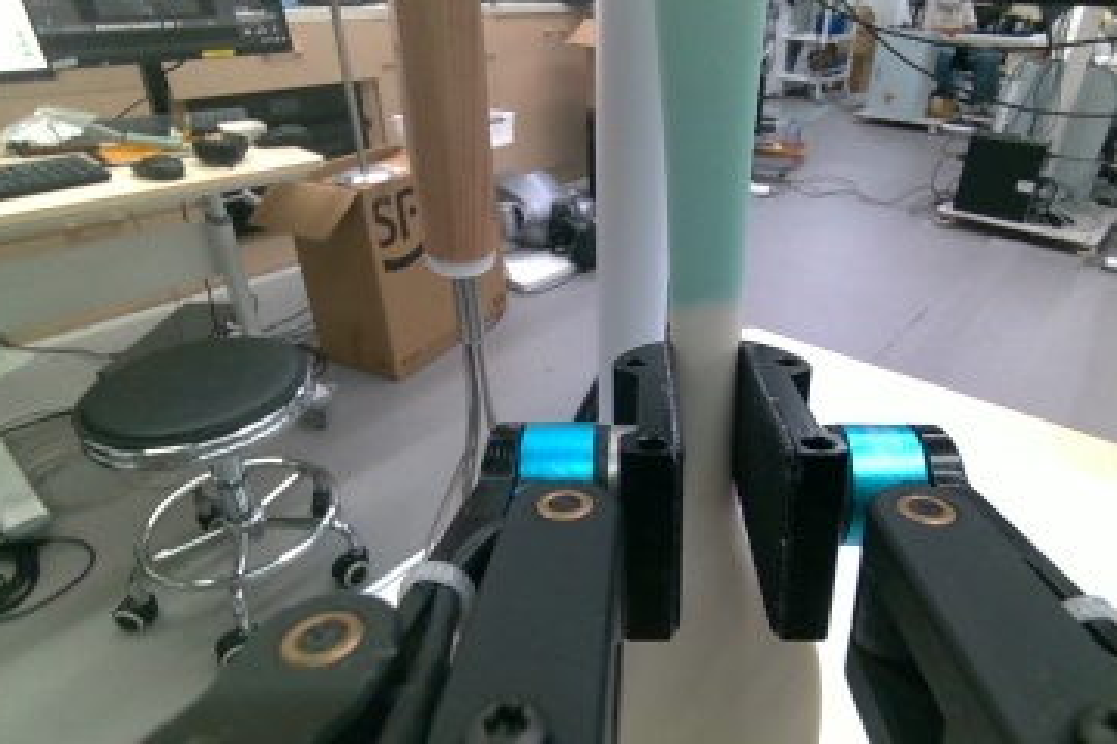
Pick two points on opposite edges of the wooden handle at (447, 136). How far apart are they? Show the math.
Real size: about 1.7 cm
Edge pixels: (407, 141), (487, 133)
Size in the image = sqrt((487 - 407)^2 + (141 - 133)^2) = 80 px
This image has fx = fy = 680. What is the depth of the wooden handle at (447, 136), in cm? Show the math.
Distance = focal length * real size / size in the image = 680 * 1.7 / 80 = 14.4 cm
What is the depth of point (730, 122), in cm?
8.5
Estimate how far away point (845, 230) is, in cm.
298.1
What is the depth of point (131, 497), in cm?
143.2
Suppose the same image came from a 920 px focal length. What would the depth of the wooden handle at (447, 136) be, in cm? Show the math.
Distance = focal length * real size / size in the image = 920 * 1.7 / 80 = 19.6 cm
